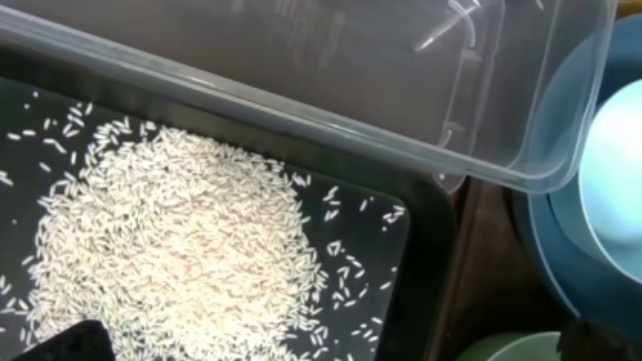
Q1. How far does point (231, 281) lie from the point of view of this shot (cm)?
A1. 27.0 centimetres

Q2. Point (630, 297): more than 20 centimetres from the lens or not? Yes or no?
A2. yes

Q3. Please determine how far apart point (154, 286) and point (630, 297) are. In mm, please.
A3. 280 millimetres

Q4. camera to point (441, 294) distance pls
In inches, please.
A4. 11.0 inches

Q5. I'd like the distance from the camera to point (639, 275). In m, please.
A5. 0.286 metres

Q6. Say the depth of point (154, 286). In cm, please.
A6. 26.4 centimetres

